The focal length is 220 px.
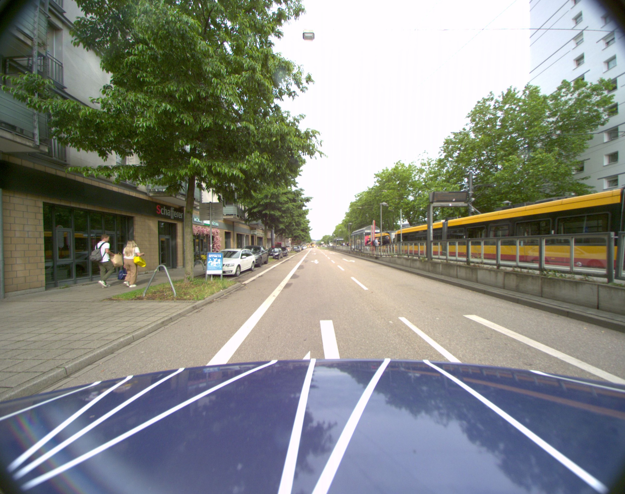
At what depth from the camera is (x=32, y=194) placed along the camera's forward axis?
6884 mm

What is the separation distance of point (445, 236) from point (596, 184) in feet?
83.0

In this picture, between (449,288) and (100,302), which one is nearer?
(100,302)

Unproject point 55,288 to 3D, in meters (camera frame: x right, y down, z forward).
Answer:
(-9.33, 1.41, 7.92)

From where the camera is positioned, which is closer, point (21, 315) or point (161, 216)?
point (21, 315)

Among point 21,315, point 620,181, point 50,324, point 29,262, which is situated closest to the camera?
point 50,324

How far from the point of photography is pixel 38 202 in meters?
7.16

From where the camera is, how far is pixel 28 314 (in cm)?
537

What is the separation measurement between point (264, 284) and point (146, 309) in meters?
4.61

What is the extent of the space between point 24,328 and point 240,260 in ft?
26.8

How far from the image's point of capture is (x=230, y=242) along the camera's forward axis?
23864mm

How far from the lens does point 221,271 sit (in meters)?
9.15

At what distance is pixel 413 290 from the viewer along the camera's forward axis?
759 cm

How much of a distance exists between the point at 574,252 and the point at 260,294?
824 cm

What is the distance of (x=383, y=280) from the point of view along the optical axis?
1000 centimetres

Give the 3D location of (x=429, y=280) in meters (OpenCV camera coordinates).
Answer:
(4.81, 1.29, 9.12)

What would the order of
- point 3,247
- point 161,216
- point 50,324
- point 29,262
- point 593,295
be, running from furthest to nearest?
point 161,216
point 29,262
point 3,247
point 50,324
point 593,295

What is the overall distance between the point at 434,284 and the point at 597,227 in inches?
303

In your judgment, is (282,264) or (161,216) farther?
(282,264)

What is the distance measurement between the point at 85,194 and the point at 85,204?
1.23 feet

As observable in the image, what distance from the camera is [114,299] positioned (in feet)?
22.5

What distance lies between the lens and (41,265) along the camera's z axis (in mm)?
7208

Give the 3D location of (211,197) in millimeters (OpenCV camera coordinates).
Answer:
(-9060, -4558, 19434)
